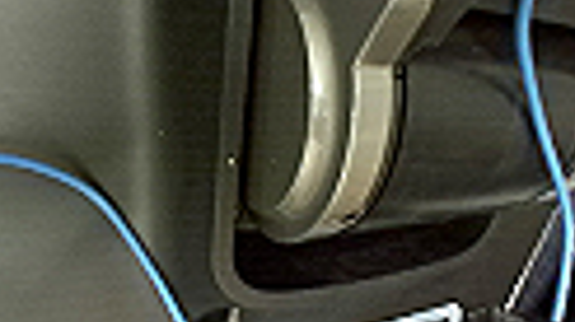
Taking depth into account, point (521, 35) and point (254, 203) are 12 centimetres apart.
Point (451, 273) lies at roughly 32 centimetres from the camera.
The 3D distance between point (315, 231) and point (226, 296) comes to 8 centimetres.
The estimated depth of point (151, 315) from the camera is 21 centimetres.
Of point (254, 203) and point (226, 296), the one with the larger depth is point (226, 296).
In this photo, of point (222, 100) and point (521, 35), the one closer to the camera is point (521, 35).
